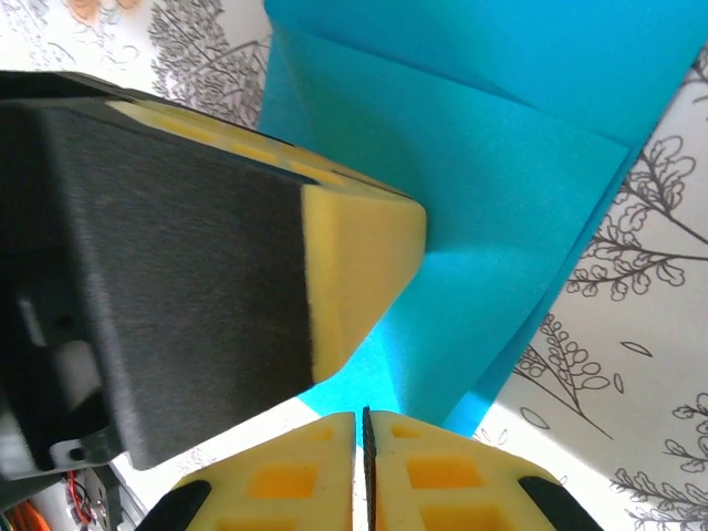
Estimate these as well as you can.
| the sheet at pixel (520, 188) horizontal side vs hand | Right. |
| EE-frame vertical error the sheet at pixel (520, 188) | Up: 0.05m. |
